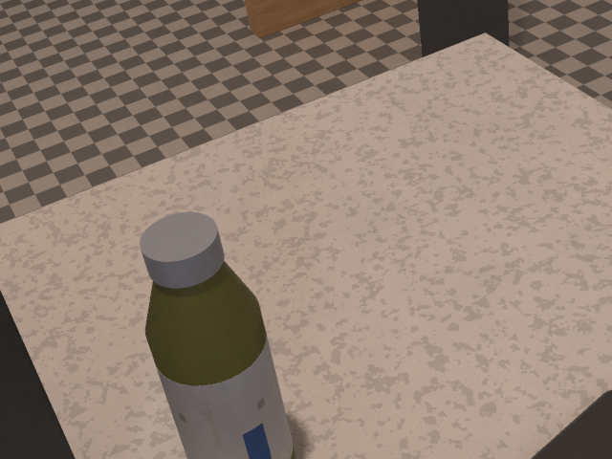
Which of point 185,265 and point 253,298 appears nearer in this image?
point 185,265

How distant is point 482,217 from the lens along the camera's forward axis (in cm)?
59.3

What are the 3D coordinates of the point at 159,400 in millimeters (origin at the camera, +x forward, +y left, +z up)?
(516, 74, -86)

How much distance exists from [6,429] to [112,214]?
296mm

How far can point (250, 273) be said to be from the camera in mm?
584

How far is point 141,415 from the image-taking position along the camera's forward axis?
51.0 centimetres

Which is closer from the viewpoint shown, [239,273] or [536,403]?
[536,403]

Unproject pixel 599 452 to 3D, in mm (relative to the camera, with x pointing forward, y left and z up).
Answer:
(435, -125, -95)

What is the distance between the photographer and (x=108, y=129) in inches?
87.10

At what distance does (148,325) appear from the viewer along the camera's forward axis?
40.4cm

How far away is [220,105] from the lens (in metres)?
2.22

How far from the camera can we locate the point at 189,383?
402 millimetres

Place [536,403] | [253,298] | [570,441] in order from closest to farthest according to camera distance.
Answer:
1. [253,298]
2. [570,441]
3. [536,403]

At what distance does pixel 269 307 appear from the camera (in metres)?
0.56

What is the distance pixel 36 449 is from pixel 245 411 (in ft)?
0.27

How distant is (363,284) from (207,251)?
0.20 metres

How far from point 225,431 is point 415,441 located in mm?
100
